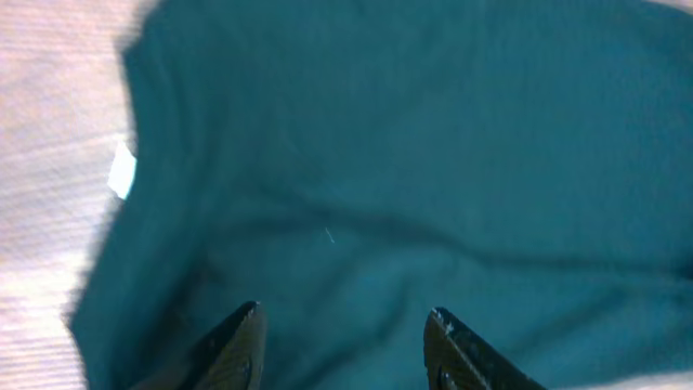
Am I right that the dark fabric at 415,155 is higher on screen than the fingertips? Yes.
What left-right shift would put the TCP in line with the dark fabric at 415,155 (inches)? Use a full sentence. Compared with the fingertips, the dark fabric at 415,155 sits off to the side by 1.9 in right.
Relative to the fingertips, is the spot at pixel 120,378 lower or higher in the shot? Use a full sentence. The spot at pixel 120,378 is lower in the shot.
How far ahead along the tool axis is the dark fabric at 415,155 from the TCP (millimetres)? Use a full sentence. The axial distance from the jaws to the dark fabric at 415,155 is 171 mm.
